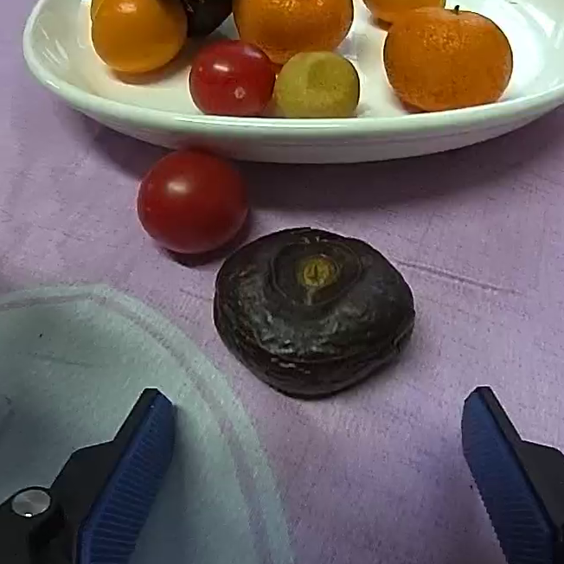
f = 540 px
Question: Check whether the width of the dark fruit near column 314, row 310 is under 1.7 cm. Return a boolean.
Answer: False

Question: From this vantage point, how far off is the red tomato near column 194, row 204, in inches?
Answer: I'd say 5.3 in.

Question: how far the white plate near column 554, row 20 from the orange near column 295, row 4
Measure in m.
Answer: I'd say 0.125 m.

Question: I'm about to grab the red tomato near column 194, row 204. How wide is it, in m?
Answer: 0.030 m, roughly.

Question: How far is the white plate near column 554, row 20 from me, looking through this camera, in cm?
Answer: Roughly 21.1 cm.

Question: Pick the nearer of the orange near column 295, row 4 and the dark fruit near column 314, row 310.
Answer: That's the dark fruit.

